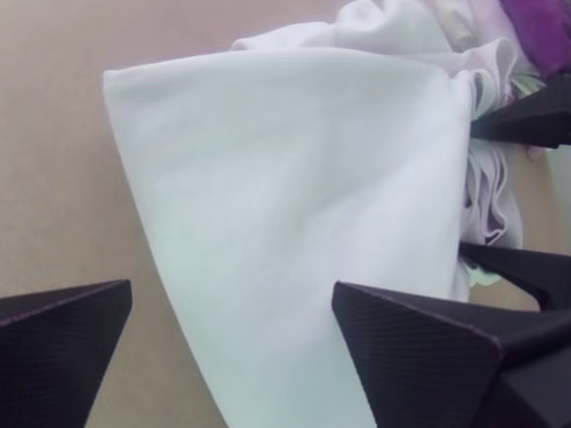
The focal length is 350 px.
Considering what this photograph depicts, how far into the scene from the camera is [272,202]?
114 millimetres

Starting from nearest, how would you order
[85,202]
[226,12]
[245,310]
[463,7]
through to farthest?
1. [245,310]
2. [85,202]
3. [226,12]
4. [463,7]

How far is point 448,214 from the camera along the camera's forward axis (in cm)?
13.2

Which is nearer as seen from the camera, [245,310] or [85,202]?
[245,310]

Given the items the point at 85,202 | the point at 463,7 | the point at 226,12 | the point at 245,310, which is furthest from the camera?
the point at 463,7

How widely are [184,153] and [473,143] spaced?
0.184 meters

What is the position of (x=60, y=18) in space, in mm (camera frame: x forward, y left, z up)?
(129, 113, 103)

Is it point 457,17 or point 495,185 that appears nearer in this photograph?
point 495,185

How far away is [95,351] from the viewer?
7.8 centimetres

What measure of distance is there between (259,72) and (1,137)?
119 mm

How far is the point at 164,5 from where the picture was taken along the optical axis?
0.527 feet

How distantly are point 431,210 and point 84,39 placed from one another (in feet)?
0.596

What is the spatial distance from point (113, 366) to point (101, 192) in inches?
3.19

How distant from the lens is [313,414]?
0.372 feet

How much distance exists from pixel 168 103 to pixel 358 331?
9.3 centimetres

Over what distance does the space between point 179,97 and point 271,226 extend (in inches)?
2.06

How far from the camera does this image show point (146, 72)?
0.325 ft

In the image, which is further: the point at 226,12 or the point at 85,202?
the point at 226,12

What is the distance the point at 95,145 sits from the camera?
0.451 ft

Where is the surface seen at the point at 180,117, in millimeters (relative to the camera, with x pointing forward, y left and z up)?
(105, 34, 32)

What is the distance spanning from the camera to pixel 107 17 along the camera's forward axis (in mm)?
143

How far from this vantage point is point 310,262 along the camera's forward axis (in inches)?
4.62

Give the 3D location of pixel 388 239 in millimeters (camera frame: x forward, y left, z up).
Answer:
(126, -39, -10)
